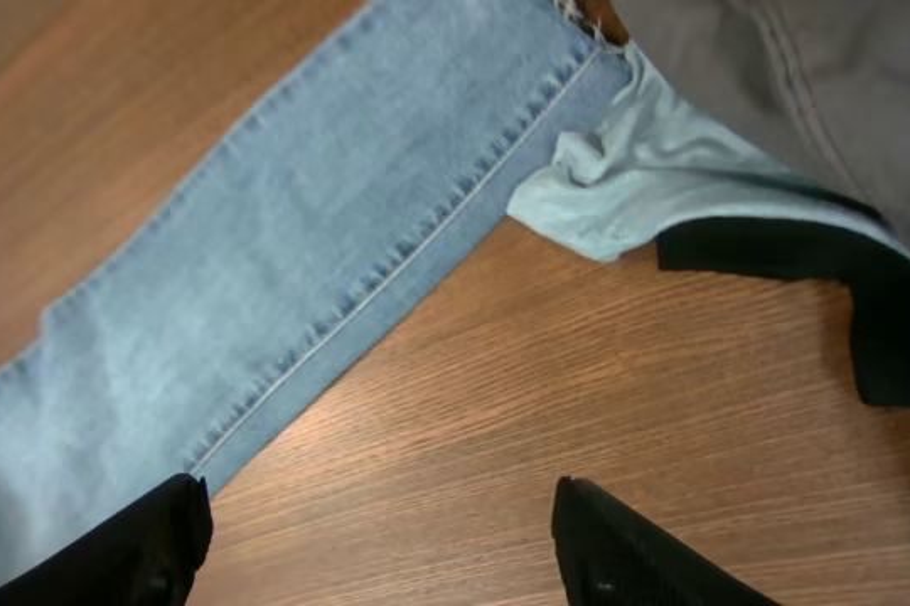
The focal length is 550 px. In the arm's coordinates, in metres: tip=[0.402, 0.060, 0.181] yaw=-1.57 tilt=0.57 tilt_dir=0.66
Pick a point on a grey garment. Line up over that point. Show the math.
Grey garment: at (802, 68)
Going straight down, the gripper lands at: (521, 375)
Gap right in the image ≈ 0.099 m
Gap up in the image ≈ 0.114 m
Image right, in the arm's axes = (cos(yaw), sin(yaw)) = (cos(-1.57), sin(-1.57)) = (0.001, -1.000)
Image up, in the arm's axes = (-sin(yaw), cos(yaw)) = (1.000, 0.001)
Move = gap right × image right + gap up × image up = 0.099 × (0.001, -1.000) + 0.114 × (1.000, 0.001) = (0.114, -0.099) m
Goal = tip + move = (0.402, 0.060) + (0.114, -0.099) = (0.516, -0.039) m
Distance to move = √(0.114² + (-0.099)²) = 0.151 m
Lined up before moving (within 0.02 m)? 0.151 ≥ 0.02, so no
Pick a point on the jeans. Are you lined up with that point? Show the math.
Jeans: at (342, 199)
Going straight down, the gripper lands at: (521, 375)
Gap right in the image ≈ -0.100 m
Gap up in the image ≈ 0.096 m
Image right, in the arm's axes = (cos(yaw), sin(yaw)) = (cos(-1.57), sin(-1.57)) = (0.001, -1.000)
Image up, in the arm's axes = (-sin(yaw), cos(yaw)) = (1.000, 0.001)
Move = gap right × image right + gap up × image up = -0.100 × (0.001, -1.000) + 0.096 × (1.000, 0.001) = (0.096, 0.100) m
Goal = tip + move = (0.402, 0.060) + (0.096, 0.100) = (0.498, 0.160) m
Distance to move = √(0.096² + 0.100²) = 0.139 m
Lined up (within 0.02 m)? 0.139 ≥ 0.02, so no
